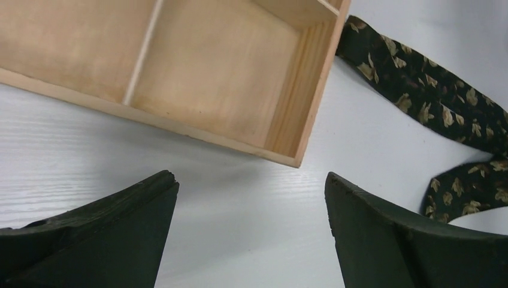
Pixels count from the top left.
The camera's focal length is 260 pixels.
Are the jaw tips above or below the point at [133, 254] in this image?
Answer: The jaw tips appear above the point at [133, 254] in the image.
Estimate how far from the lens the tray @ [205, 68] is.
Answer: 7.5 inches, roughly.
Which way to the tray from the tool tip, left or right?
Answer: Left for the tray.
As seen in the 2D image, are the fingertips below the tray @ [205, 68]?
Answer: Yes.
